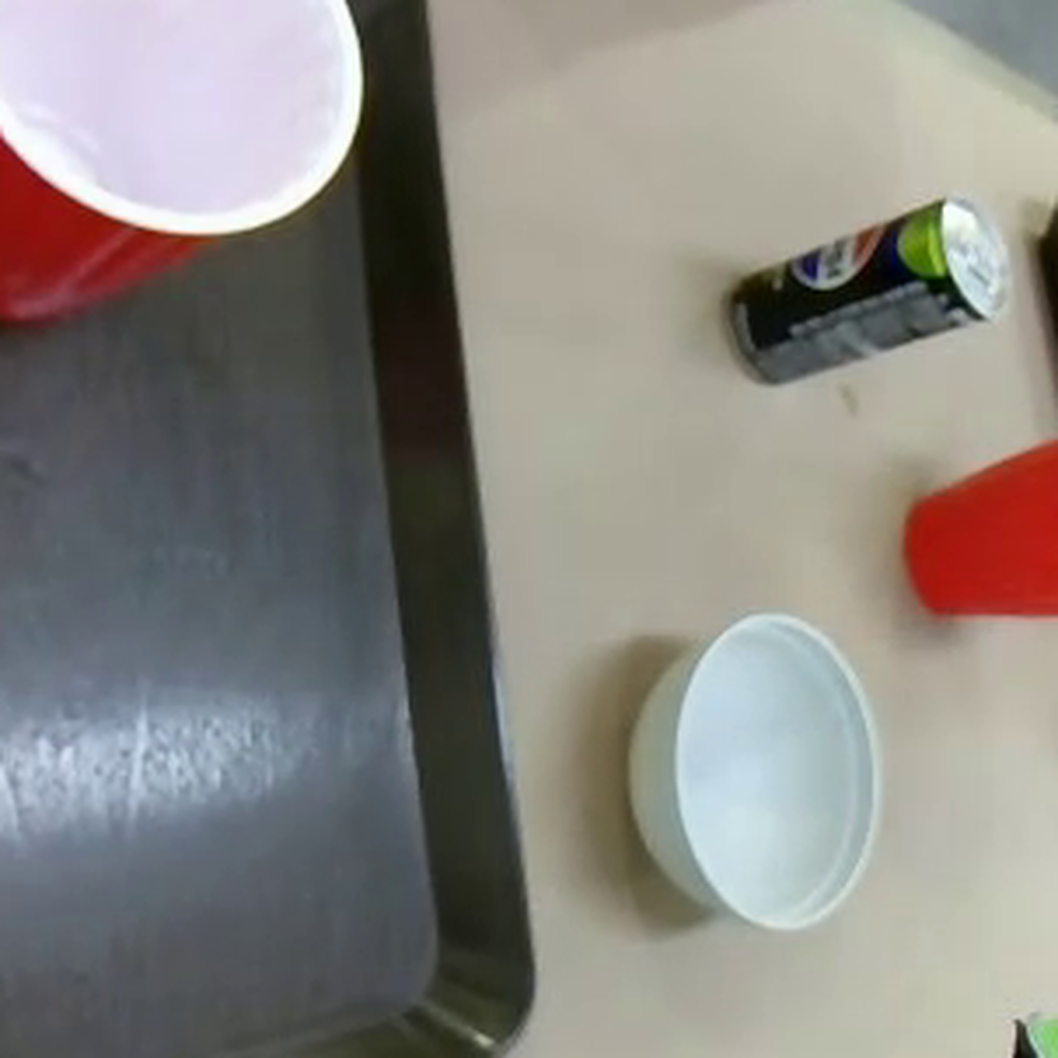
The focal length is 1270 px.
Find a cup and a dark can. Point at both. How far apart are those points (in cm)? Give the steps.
Cup: pixel (148, 92), depth ≈ 29.7 cm
Dark can: pixel (871, 291), depth ≈ 48.1 cm
Gap across the image ≈ 22.3 cm
Depth gap = 48.1 − 29.7 = 18.4 cm
Distance = √(gap across the image² + depth gap²) = √(22.3² + 18.4²) = 28.9 cm
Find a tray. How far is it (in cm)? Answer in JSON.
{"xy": [1, 721], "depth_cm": 30.4}
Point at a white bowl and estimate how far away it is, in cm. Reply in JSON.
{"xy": [755, 773], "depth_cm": 48.8}
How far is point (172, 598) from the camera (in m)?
0.344
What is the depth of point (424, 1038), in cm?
36.9
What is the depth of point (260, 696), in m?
0.359
